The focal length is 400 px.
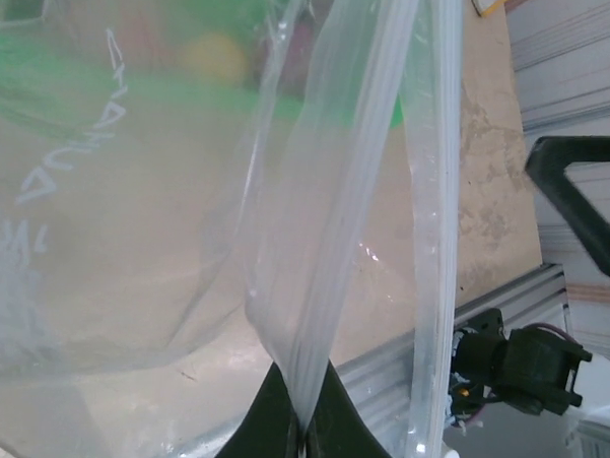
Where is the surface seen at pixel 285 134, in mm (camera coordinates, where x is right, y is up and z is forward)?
(-19, 91, 381)

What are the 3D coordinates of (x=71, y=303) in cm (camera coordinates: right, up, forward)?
(-18.2, -5.8, 30.2)

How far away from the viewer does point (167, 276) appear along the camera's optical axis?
0.34 metres

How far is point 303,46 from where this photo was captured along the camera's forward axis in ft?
1.25

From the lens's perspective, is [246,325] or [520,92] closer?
[246,325]

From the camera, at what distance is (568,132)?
0.66m

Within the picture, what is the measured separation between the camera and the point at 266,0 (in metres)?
0.39

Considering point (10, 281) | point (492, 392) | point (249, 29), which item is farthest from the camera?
point (492, 392)

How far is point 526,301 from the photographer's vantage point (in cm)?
64.5

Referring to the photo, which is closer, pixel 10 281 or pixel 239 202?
pixel 10 281

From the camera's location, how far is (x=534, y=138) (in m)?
0.70

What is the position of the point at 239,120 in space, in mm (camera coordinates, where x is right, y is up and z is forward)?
(-62, 102, 369)

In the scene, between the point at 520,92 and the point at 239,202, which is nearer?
the point at 239,202

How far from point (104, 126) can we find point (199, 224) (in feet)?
0.37

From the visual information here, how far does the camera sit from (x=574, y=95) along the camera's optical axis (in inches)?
25.22

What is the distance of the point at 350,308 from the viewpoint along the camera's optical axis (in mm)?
451

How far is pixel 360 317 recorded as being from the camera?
46.0cm

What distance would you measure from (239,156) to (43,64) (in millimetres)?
169

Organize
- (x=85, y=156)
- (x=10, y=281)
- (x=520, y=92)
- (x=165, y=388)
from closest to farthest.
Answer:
(x=10, y=281), (x=85, y=156), (x=165, y=388), (x=520, y=92)

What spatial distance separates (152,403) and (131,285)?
0.337ft

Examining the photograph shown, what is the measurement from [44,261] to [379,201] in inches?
13.66

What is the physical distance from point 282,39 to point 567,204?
1.035ft

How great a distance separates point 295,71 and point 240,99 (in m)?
0.06
